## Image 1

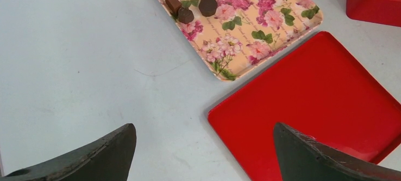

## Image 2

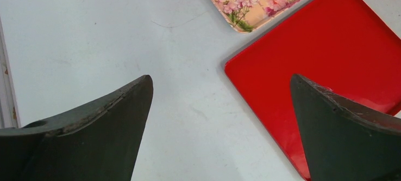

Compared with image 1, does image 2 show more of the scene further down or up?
Down.
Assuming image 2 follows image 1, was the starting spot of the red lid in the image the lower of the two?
Yes.
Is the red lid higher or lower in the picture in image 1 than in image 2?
Lower.
